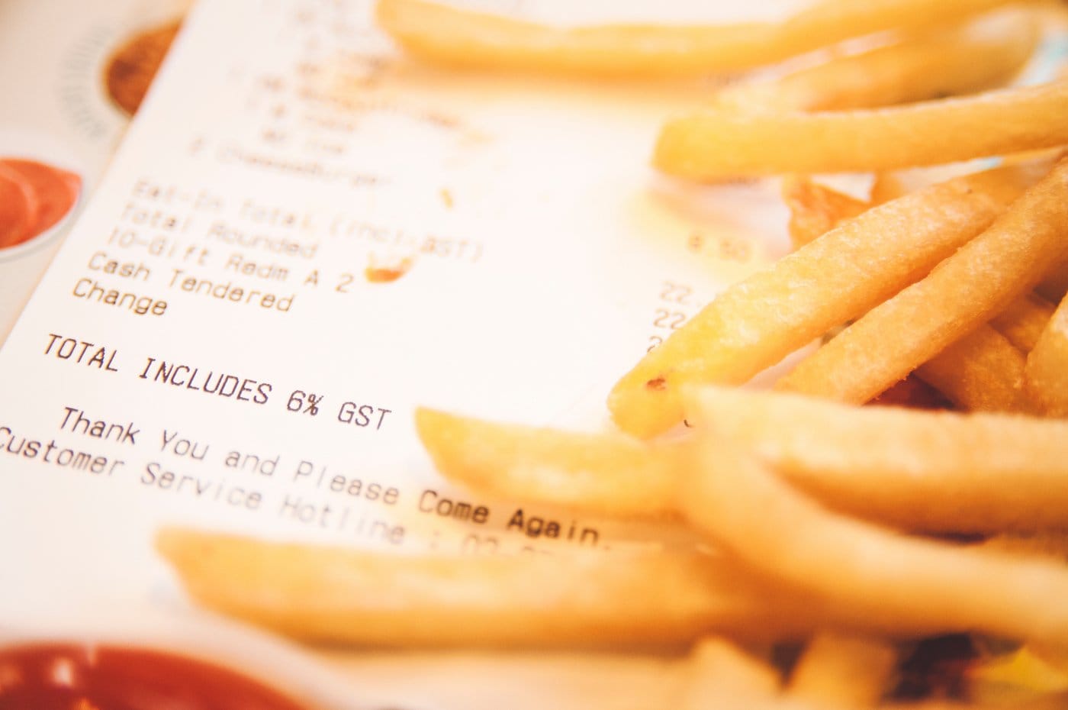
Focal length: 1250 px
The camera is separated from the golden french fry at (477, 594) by 10 centimeters.
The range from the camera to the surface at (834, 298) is 11 centimeters.
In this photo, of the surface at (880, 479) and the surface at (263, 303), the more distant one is the surface at (263, 303).
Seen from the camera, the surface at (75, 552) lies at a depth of 11 centimeters.
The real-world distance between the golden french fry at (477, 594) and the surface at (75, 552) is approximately 4 centimeters.
